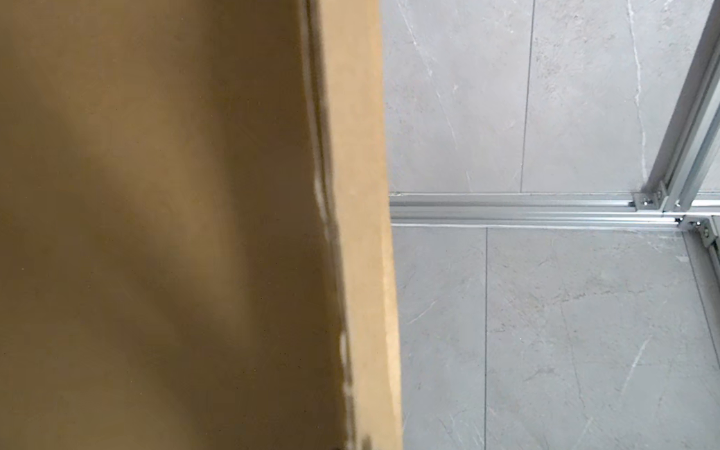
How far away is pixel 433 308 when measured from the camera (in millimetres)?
632

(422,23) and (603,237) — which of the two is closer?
(422,23)

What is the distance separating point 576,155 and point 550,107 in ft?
0.29

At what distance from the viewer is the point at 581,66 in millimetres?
497

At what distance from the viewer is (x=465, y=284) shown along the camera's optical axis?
2.102 ft

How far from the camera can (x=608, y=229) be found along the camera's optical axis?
64.2cm

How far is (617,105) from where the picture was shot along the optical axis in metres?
0.53

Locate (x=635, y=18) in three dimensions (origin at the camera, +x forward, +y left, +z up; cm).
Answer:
(44.9, -27.0, 19.0)

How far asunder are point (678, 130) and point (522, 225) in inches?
8.54

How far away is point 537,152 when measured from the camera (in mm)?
602

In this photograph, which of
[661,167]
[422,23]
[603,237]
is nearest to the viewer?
[422,23]

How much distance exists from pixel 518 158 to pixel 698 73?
20.7 cm

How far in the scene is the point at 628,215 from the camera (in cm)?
62.6

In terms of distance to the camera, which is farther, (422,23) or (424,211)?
(424,211)

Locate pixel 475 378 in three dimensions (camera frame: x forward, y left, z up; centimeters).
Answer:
(57.1, -14.0, -17.3)

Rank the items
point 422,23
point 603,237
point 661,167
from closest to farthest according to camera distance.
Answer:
point 422,23 → point 661,167 → point 603,237

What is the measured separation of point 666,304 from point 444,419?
303 millimetres

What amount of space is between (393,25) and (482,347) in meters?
0.38

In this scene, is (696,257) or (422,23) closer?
(422,23)

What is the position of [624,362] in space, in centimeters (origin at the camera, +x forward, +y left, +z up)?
(54.5, -30.6, -14.8)

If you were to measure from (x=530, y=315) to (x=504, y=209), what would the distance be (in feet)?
0.49

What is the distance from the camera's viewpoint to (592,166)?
23.81 inches

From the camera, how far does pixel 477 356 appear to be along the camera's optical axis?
0.58m
